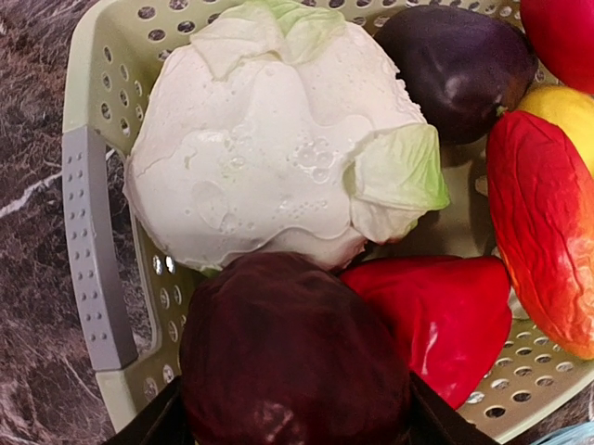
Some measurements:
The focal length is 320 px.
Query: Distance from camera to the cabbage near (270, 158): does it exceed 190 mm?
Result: no
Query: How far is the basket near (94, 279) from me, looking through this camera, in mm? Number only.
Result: 81
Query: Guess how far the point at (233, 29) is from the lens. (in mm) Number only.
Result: 90
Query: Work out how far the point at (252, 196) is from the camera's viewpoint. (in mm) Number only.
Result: 101
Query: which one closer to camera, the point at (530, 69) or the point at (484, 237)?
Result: point at (530, 69)
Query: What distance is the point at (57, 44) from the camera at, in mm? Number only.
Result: 182
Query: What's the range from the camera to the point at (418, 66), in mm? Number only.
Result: 112
